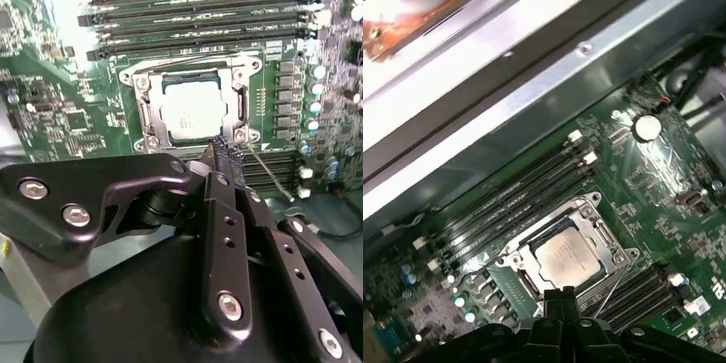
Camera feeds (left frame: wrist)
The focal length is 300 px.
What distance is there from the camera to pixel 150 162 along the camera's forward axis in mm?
106

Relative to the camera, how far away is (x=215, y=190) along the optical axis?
4.26 inches

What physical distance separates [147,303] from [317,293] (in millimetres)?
46

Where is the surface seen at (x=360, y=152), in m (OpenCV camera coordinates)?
(0.152, -0.025, 0.247)

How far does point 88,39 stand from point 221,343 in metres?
0.209

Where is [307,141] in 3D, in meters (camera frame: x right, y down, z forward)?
(0.104, -0.033, 0.242)

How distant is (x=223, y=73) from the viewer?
0.687 feet

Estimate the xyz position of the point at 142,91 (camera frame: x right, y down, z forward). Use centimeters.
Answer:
(-2.8, -6.6, 21.9)

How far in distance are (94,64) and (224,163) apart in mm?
134

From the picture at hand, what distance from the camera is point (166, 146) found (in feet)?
0.791

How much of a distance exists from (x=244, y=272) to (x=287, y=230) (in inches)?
1.84

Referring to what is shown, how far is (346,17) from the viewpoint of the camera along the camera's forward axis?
193mm

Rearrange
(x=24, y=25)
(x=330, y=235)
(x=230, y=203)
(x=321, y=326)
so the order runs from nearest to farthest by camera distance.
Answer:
(x=321, y=326) < (x=230, y=203) < (x=24, y=25) < (x=330, y=235)

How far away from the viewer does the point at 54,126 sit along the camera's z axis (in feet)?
0.794

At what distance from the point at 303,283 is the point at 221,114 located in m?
0.166

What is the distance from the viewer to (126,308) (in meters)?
0.060

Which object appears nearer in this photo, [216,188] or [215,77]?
[216,188]

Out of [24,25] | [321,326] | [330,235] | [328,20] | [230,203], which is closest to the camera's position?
[321,326]

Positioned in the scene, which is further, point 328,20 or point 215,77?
point 215,77

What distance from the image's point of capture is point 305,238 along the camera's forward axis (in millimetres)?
109

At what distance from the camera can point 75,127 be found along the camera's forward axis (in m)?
0.242

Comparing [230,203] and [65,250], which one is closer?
[65,250]

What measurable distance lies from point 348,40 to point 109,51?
0.543 feet
